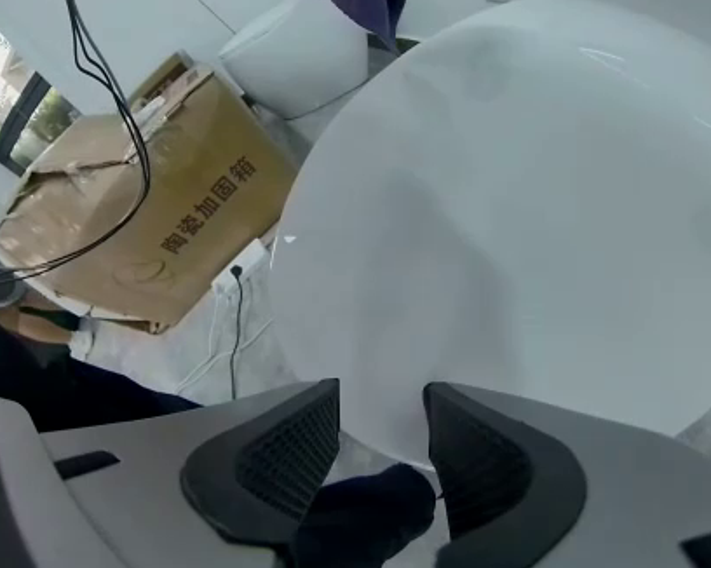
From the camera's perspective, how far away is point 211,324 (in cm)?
79.4

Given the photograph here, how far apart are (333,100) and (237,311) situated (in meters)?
0.967

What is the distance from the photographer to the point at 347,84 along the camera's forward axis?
3.172 ft

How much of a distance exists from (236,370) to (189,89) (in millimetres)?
718

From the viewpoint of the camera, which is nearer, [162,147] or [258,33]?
[162,147]

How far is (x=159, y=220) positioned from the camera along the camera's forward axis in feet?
2.012

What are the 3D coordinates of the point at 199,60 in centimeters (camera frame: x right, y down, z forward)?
(-89.6, -117.9, 105.3)

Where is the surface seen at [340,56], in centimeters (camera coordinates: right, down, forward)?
(-8.4, -90.6, 84.0)

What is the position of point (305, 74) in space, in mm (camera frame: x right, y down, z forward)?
(-223, -836, 872)

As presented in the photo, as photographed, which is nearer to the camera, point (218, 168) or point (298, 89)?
point (218, 168)

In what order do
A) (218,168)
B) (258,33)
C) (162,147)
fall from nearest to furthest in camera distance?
1. (162,147)
2. (218,168)
3. (258,33)

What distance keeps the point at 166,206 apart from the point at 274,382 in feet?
1.721

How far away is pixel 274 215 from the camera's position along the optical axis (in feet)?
2.656

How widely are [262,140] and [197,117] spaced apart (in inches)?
6.93

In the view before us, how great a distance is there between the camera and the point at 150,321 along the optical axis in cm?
81.1

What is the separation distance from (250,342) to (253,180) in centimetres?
44.9

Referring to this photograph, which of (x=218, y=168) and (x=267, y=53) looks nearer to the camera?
(x=218, y=168)

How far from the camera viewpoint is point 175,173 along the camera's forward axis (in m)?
0.562

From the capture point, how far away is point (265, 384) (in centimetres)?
65.1

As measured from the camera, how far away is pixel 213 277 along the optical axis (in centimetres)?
82.8

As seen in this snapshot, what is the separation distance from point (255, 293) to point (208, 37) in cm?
143.0

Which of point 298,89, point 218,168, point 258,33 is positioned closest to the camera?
point 218,168

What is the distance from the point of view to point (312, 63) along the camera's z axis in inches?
32.99
